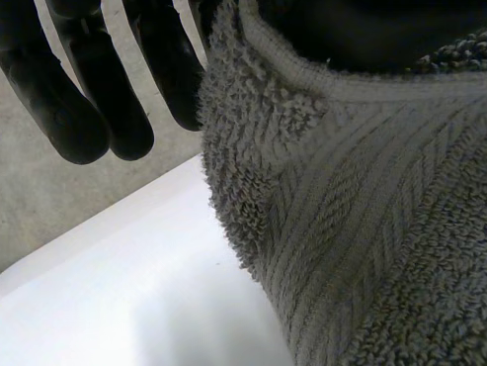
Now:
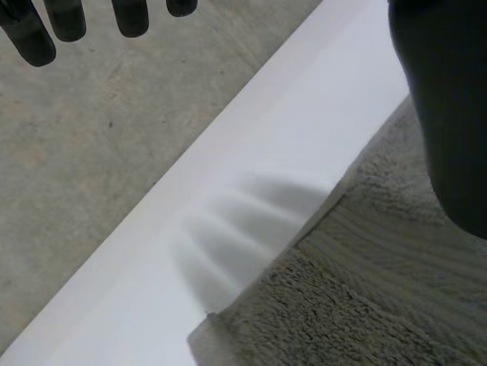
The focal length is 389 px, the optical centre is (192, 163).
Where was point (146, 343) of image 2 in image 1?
[127, 269]
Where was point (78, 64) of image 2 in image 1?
[137, 61]
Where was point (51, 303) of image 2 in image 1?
[60, 237]
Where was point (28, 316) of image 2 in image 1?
[39, 241]
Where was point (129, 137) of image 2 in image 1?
[159, 129]
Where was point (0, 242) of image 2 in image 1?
[37, 178]
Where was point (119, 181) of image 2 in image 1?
[140, 160]
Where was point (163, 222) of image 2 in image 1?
[165, 198]
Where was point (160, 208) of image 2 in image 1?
[166, 189]
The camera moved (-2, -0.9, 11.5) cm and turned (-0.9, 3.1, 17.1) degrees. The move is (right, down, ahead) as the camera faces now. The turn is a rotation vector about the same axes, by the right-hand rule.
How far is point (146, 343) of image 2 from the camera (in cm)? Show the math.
Match in image 1: (127, 269)
Lens distortion: small
Without the rotation = (127, 269) rotated by (0.9, -3.1, -17.1) degrees = (139, 281)
Shift in y = 281 - 343 = -62 px
Pixels from centre = 281 - 163 = 118 px
Depth = (focal length × move down - pixels from centre × move ahead) / shift = (389 × (-0.9) - 118 × 11.5) / (-62) = (-350.1 - 1357) / (-62) = -1707.1 / (-62) = 27.5 cm
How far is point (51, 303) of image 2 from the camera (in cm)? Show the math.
Match in image 1: (60, 237)
Lens distortion: small
Without the rotation = (60, 237) rotated by (0.9, -3.1, -17.1) degrees = (64, 271)
Shift in y = 271 - 303 = -32 px
Pixels from centre = 271 - 163 = 108 px
Depth = (focal length × move down - pixels from centre × move ahead) / shift = (389 × (-0.9) - 108 × 11.5) / (-32) = (-350.1 - 1242) / (-32) = -1592.1 / (-32) = 49.8 cm
